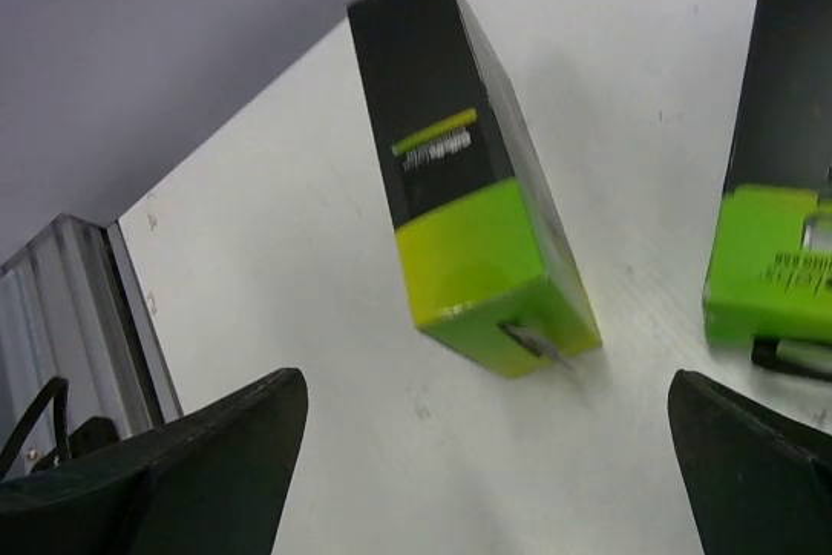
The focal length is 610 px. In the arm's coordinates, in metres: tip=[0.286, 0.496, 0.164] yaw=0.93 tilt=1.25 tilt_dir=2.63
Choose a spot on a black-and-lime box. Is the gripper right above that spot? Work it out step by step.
Black-and-lime box: pixel (488, 267)
Where the gripper would land: (598, 444)
Gap right in the image ≈ -0.017 m
Gap up in the image ≈ 0.053 m
Image right, in the arm's axes = (cos(yaw), sin(yaw)) = (cos(0.93), sin(0.93)) = (0.598, 0.802)
Image up, in the arm's axes = (-sin(yaw), cos(yaw)) = (-0.802, 0.598)
Move = gap right · image right + gap up · image up = -0.017 · (0.598, 0.802) + 0.053 · (-0.802, 0.598) = (-0.053, 0.018) m
Target = tip + move = (0.286, 0.496) + (-0.053, 0.018) = (0.233, 0.514) m
Length of the move = √((-0.053)² + 0.018²) = 0.056 m
Lined up (within 0.02 m)? 0.056 ≥ 0.02, so no
